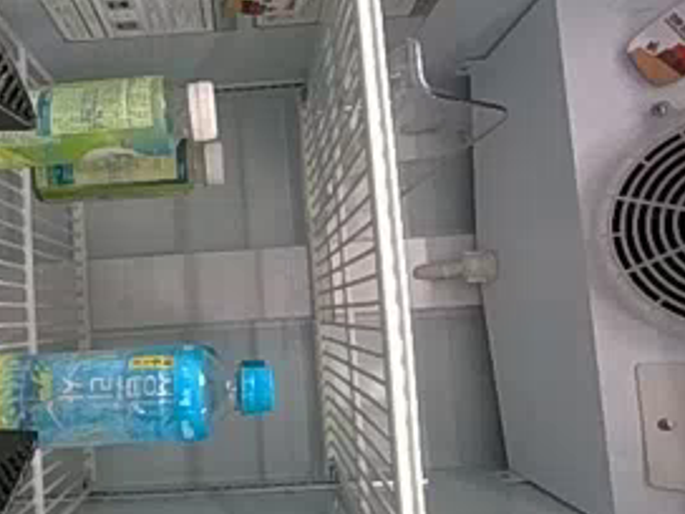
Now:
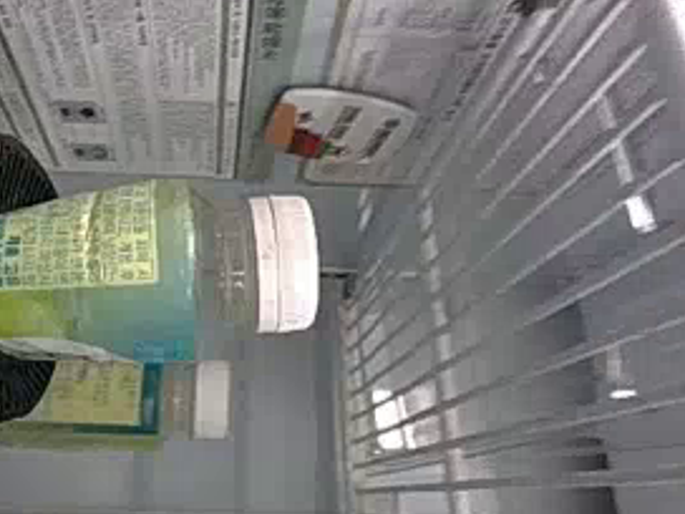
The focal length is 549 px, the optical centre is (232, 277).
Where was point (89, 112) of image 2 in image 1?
[125, 3]
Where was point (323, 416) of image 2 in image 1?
[294, 182]
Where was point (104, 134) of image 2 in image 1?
[134, 15]
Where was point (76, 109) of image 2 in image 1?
[117, 3]
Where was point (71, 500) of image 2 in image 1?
[143, 245]
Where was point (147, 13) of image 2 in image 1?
out of view
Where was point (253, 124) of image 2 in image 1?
[219, 0]
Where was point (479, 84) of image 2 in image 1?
out of view
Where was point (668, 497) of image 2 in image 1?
[495, 203]
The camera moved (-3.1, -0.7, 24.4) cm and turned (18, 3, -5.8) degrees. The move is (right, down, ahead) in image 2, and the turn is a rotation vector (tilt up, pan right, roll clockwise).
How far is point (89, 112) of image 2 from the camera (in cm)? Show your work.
Match in image 1: (125, 3)
Lens distortion: small
Without the rotation = (125, 3) rotated by (-18, -3, 5.8) degrees = (124, 183)
Shift in y = 183 - 112 = 71 px
Pixels from centre = 183 - 277 = -94 px
Depth = (focal length · move down - pixels from centre · move ahead) / shift = (549 · (-0.7) - (-94) · 24.4) / 71 = (-384.3 - (-2293.6)) / 71 = 1909.3 / 71 = 26.9 cm
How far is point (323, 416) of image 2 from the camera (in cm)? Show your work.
Match in image 1: (294, 182)
Lens distortion: small
Without the rotation = (294, 182) rotated by (-18, -3, 5.8) degrees = (265, 361)
Shift in x = 265 - 323 = -58 px
Pixels from centre = 265 - 232 = 33 px
Depth = (focal length · move right - pixels from centre · move ahead) / shift = (549 · (-3.1) - 33 · 24.4) / (-58) = (-1701.9 - 805.2) / (-58) = -2507.1 / (-58) = 43.2 cm
